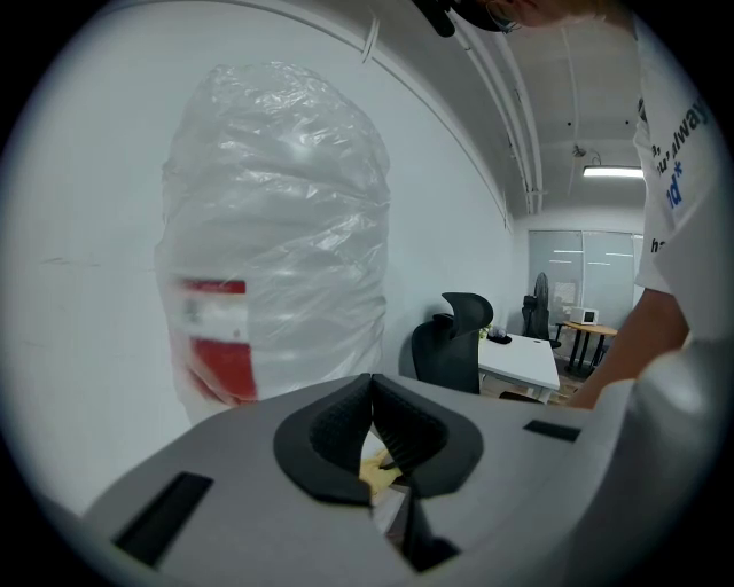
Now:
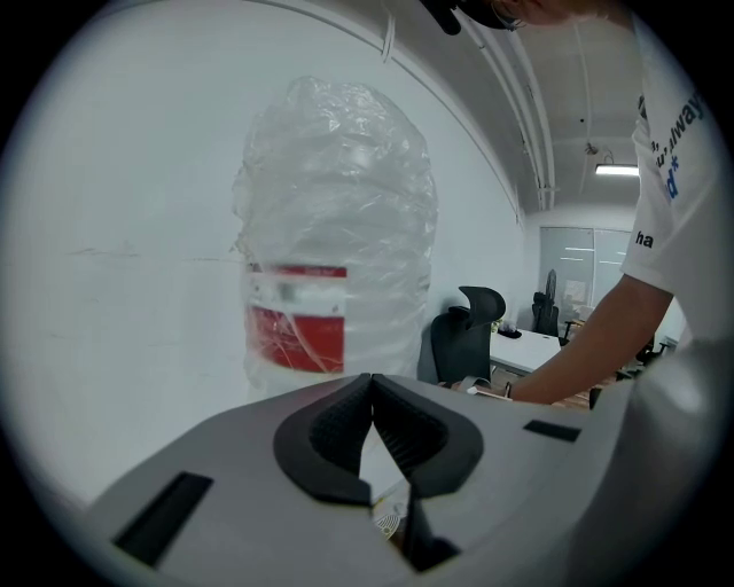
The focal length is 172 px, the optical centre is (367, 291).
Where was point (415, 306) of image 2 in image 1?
[355, 326]
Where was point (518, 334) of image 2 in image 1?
[509, 339]
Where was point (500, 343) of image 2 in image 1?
[489, 349]
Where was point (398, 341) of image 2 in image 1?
[331, 371]
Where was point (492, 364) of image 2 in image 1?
[481, 372]
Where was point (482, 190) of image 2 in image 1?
[467, 194]
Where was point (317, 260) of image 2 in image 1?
[214, 269]
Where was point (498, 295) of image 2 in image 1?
[484, 300]
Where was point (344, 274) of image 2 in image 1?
[245, 286]
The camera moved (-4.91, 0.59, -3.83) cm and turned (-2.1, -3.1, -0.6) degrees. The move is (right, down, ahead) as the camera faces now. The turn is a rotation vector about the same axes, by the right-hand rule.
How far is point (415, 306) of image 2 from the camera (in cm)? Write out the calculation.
Same point in image 1: (355, 326)
Lens distortion: small
Corrected for the turn = (355, 326) rotated by (2.1, 3.1, 0.6) degrees = (364, 319)
Shift in x = 364 − 415 = -51 px
Pixels from centre = 364 − 367 = -3 px
Depth = (focal length × move right − pixels from centre × move ahead) / shift = (172 × (-4.91) − (-3) × (-3.83)) / (-51) = (-844.52 − 11.49) / (-51) = -856.01 / (-51) = 16.8 cm
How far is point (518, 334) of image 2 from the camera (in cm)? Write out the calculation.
Same point in image 1: (509, 339)
Lens distortion: too large to triangulate
Estimated depth ≈ 102.9 cm
